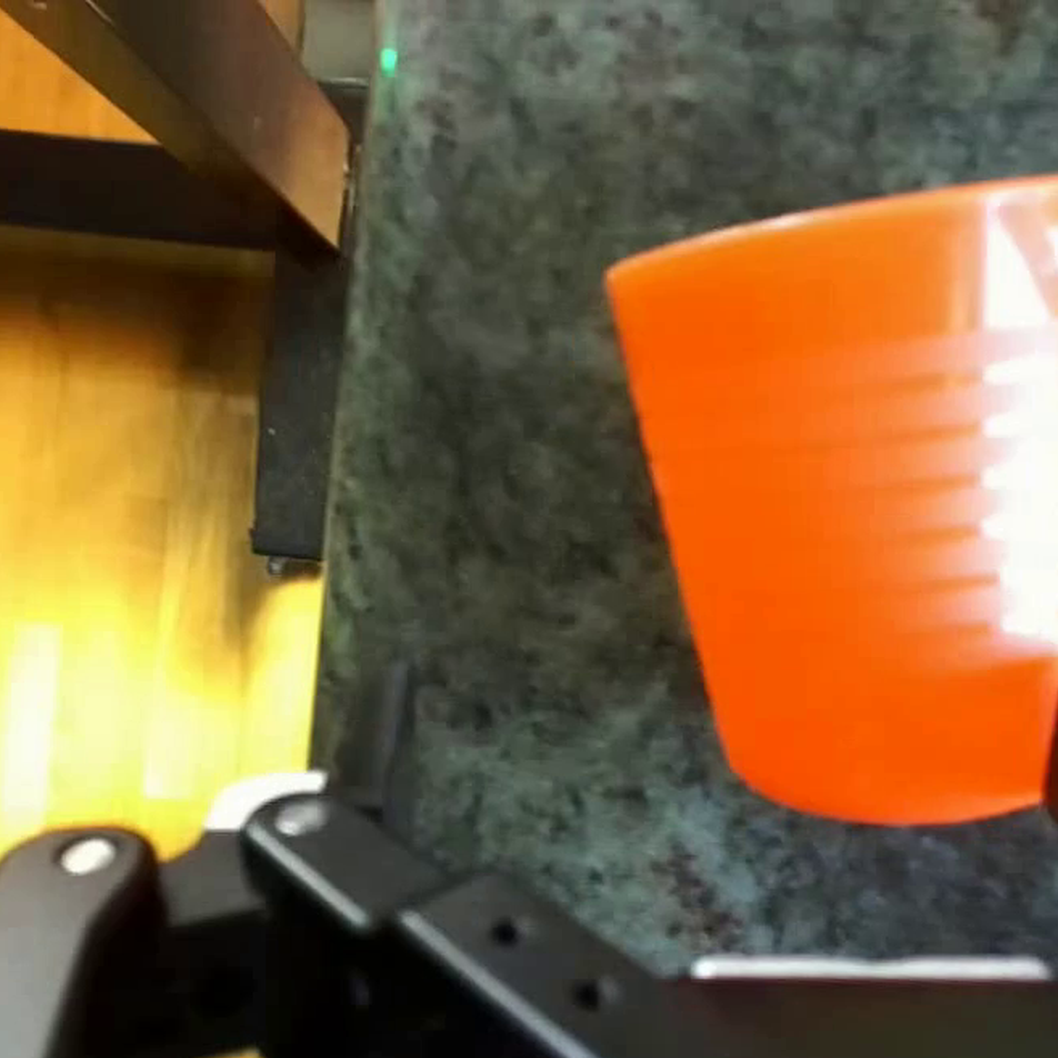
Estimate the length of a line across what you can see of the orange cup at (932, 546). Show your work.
Actual size ≈ 8.5 cm
Edge pixels: (870, 201), (982, 818)
Size in the image = √((982 − 870)² + (818 − 201)²) = 627 px
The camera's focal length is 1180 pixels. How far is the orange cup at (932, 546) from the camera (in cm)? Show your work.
Distance from the camera = focal length × actual size / size in the image = 1180 × 8.5 / 627 = 16.0 cm
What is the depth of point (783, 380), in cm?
15.3
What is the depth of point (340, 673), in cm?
23.1
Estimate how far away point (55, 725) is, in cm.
123.7
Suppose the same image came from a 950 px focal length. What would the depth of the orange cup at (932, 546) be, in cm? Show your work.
Distance from the camera = focal length × actual size / size in the image = 950 × 8.5 / 627 = 12.9 cm
